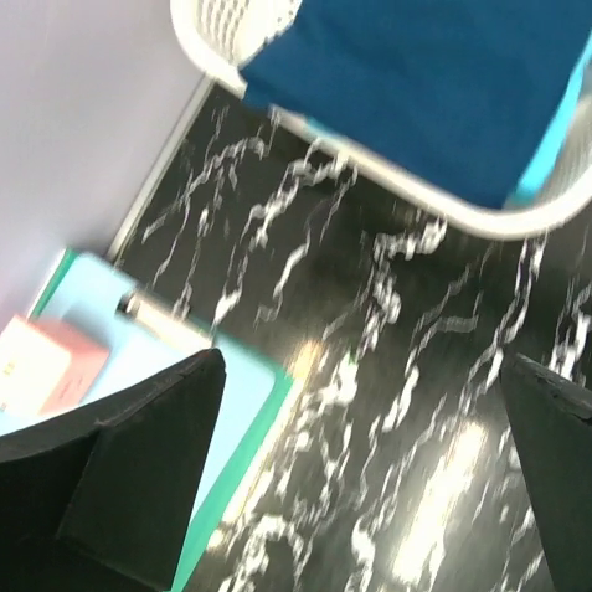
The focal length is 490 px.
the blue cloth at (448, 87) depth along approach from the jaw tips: 26.1 centimetres
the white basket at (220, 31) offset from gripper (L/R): 12.7 centimetres to the left
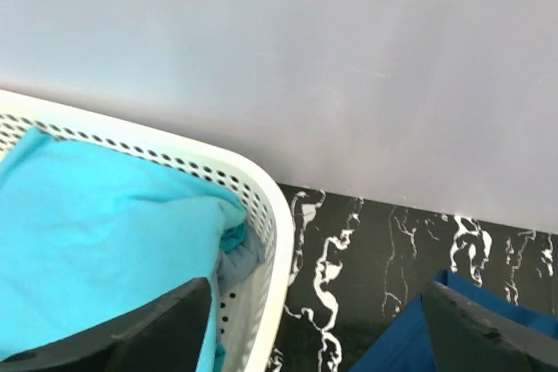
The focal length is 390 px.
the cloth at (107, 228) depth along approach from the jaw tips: 11.3 centimetres
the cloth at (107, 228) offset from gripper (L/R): 16.0 centimetres to the left
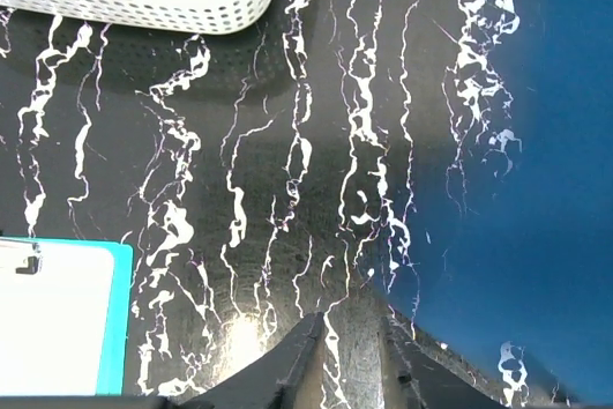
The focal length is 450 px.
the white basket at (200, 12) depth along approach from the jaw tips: 29.6 centimetres
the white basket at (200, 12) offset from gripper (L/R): 12.2 centimetres to the left
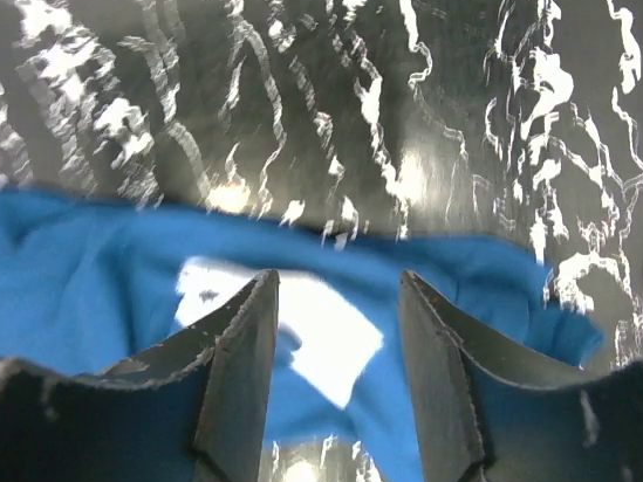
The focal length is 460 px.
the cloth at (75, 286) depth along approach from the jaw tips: 11.5 centimetres
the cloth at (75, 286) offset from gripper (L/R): 21.2 centimetres to the left
